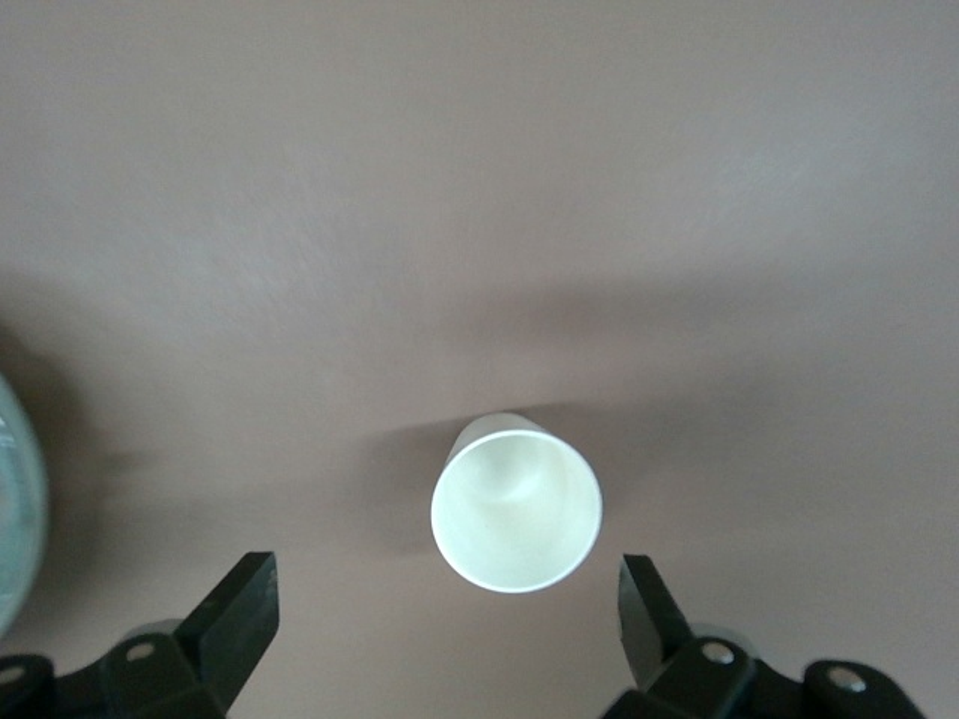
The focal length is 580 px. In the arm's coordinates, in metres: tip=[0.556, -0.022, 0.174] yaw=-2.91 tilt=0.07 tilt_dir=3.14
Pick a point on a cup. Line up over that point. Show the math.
Cup: at (517, 501)
Spot straight below the gripper: (447, 442)
Offset right in the picture: about 0.040 m
Offset up in the picture: about -0.033 m
Picture right, in the arm's axes = (cos(yaw), sin(yaw)) = (cos(-2.91), sin(-2.91)) = (-0.973, -0.230)
Picture up, in the arm's axes = (-sin(yaw), cos(yaw)) = (0.230, -0.973)
Move = offset right * picture right + offset up * picture up = 0.040 * (-0.973, -0.230) + (-0.033) * (0.230, -0.973) = (-0.047, 0.023) m
Goal = tip + move = (0.556, -0.022) + (-0.047, 0.023) = (0.509, 0.001) m
Distance to move = sqrt((-0.047)^2 + 0.023^2) = 0.052 m
Lined up already (within 0.02 m)? 0.052 >= 0.02, so no
